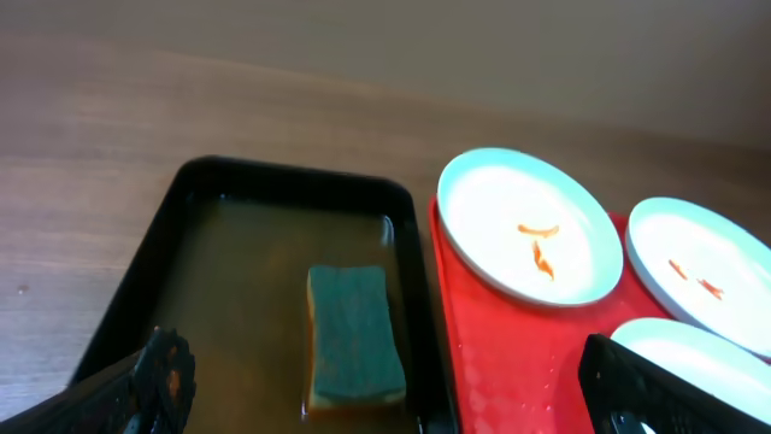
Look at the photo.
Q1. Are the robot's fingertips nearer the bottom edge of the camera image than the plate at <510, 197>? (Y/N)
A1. Y

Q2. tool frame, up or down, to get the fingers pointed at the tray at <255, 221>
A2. down

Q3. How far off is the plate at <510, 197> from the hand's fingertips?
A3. ~339 millimetres

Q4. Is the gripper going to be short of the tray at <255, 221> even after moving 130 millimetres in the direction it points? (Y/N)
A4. Y

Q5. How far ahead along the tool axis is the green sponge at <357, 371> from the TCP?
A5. ~90 millimetres

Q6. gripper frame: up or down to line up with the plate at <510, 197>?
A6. down

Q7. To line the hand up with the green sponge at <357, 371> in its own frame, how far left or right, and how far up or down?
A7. left by 16 millimetres, down by 104 millimetres

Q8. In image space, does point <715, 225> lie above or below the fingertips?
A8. above

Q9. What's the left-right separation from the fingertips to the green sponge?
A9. left by 16 millimetres

